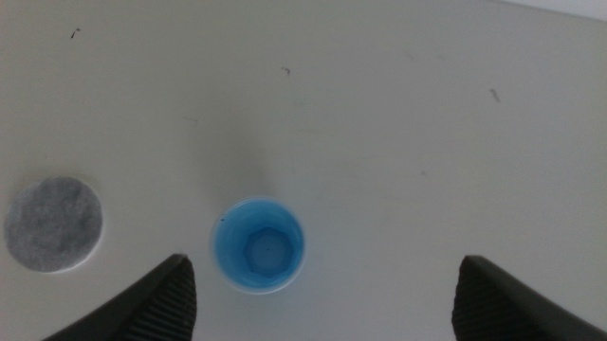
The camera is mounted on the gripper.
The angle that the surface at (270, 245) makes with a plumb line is 85 degrees.
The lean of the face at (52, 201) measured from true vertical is 84 degrees.
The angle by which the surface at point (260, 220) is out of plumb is 21 degrees.
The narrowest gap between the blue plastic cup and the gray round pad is 11.5 cm.
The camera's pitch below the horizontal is 76 degrees.
